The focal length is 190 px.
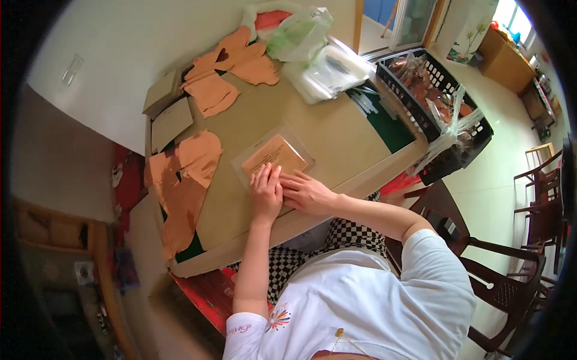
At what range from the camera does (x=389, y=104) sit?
48.6 centimetres

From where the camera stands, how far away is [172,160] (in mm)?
553

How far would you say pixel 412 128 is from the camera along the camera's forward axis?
0.461 m

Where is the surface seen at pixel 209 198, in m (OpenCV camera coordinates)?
(-0.244, 0.057, 0.497)

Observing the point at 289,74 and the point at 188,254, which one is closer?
the point at 188,254

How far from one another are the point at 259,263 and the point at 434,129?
593 mm

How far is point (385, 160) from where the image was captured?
17.60 inches

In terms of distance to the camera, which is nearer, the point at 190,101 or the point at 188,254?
the point at 188,254

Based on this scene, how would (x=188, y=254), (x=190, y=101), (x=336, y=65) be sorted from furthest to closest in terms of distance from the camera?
(x=190, y=101), (x=336, y=65), (x=188, y=254)

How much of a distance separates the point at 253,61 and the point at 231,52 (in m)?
0.201

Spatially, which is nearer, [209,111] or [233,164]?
[233,164]

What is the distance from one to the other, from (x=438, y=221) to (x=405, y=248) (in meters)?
0.683

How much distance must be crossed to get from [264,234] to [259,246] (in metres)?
0.031

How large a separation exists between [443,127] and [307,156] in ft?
1.356

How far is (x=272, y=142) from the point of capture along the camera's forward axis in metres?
0.500

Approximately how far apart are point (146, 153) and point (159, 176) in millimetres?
165

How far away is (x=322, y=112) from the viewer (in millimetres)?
500

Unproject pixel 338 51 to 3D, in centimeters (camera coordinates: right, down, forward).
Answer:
(16.8, -47.6, 55.5)

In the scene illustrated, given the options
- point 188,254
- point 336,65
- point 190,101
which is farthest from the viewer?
point 190,101

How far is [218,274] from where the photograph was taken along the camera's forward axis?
67.4 centimetres

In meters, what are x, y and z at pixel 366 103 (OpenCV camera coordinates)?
(0.226, -0.232, 0.504)

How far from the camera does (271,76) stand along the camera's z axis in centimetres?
57.2

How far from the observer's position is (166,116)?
0.588 meters
